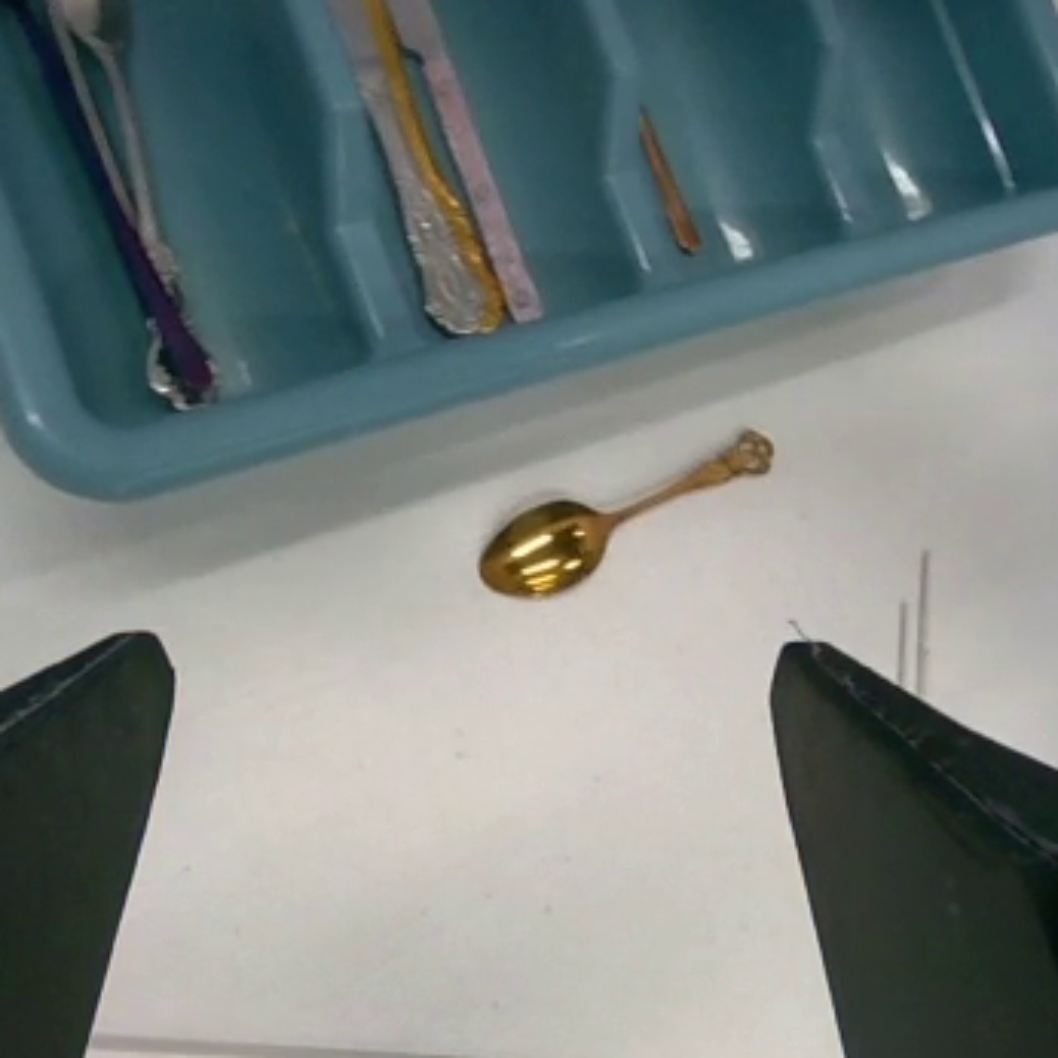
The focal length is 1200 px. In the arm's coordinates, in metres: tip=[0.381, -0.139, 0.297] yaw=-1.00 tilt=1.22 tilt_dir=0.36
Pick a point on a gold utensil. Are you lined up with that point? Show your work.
Gold utensil: pixel (551, 545)
Where the gripper would land if lowered straight down: (82, 785)
Offset right in the picture ≈ 0.168 m
Offset up in the picture ≈ 0.098 m
Picture right, in the arm's axes = (cos(yaw), sin(yaw)) = (cos(-1.00), sin(-1.00)) = (0.540, -0.841)
Picture up, in the arm's axes = (-sin(yaw), cos(yaw)) = (0.841, 0.540)
Move = offset right × picture right + offset up × picture up = 0.168 × (0.540, -0.841) + 0.098 × (0.841, 0.540) = (0.173, -0.088) m
New position = tip + move = (0.381, -0.139) + (0.173, -0.088) = (0.554, -0.227) m
Distance to move = √(0.173² + (-0.088)²) = 0.194 m
Lined up (within 0.02 m)? 0.194 ≥ 0.02, so no
